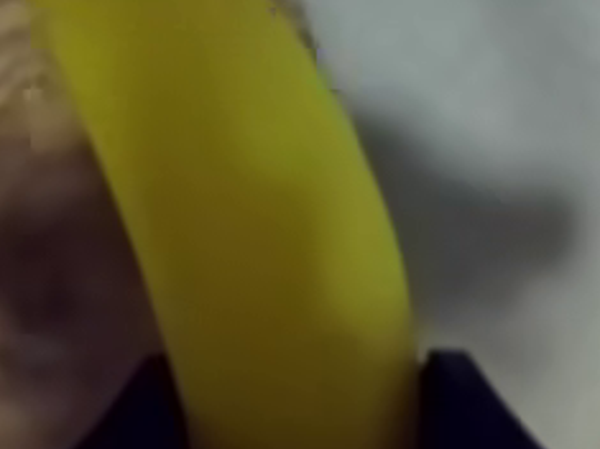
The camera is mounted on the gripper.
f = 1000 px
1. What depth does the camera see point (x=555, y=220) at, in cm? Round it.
25 centimeters
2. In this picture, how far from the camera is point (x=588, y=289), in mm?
250 millimeters
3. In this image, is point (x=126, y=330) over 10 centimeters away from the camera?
yes
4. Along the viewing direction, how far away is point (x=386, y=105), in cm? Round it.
24 centimeters
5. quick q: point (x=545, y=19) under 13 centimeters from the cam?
no
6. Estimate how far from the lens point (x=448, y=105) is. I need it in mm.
242 millimeters
